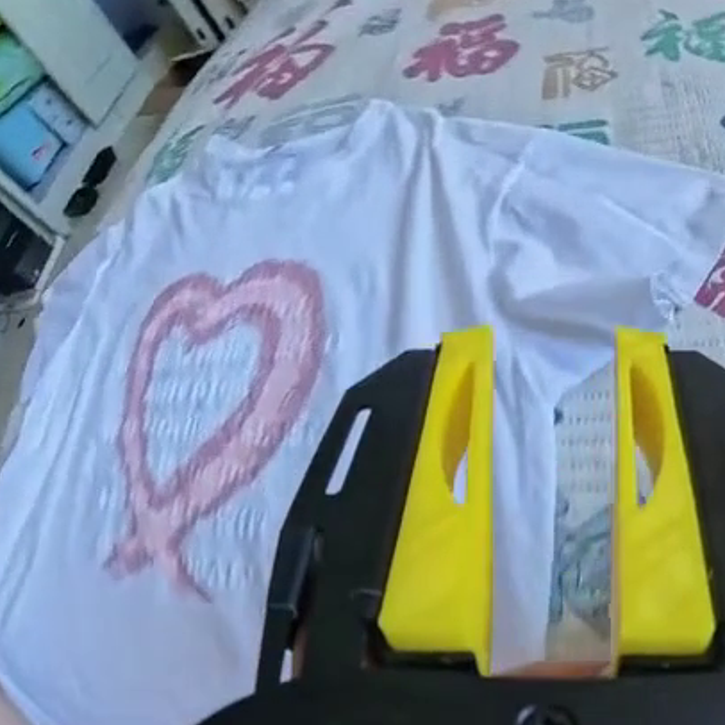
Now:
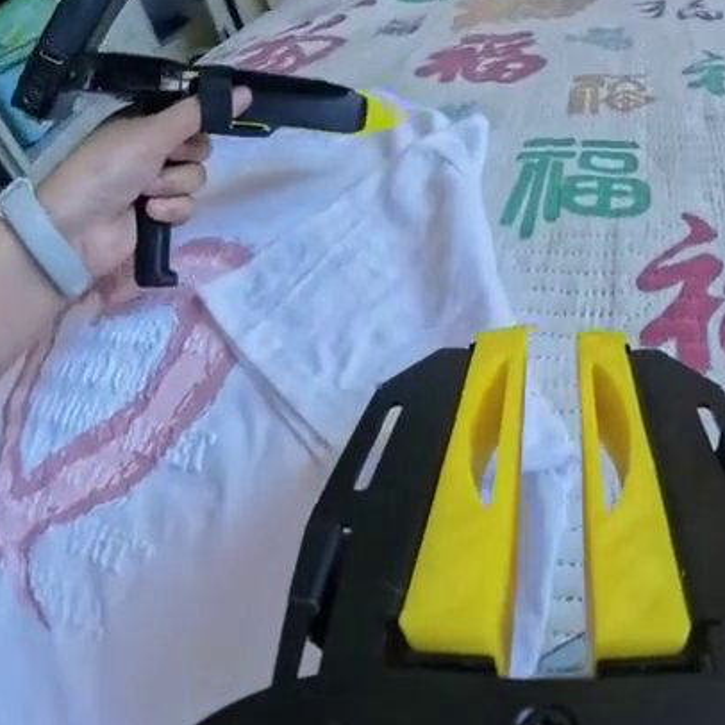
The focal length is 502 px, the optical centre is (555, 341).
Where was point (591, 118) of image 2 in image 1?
[564, 101]
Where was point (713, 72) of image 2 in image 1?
[668, 34]
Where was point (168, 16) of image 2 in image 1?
[138, 28]
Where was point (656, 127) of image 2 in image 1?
[620, 102]
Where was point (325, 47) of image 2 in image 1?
[316, 57]
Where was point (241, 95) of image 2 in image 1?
moved
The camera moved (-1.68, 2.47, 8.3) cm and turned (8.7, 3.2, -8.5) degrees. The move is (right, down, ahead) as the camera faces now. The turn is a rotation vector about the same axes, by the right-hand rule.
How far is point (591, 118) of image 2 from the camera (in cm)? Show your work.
In image 1: (564, 101)
Lens distortion: too large to triangulate
Depth ≈ 36.3 cm
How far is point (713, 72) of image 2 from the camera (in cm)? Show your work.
In image 1: (668, 34)
Lens distortion: too large to triangulate
Depth ≈ 40.7 cm
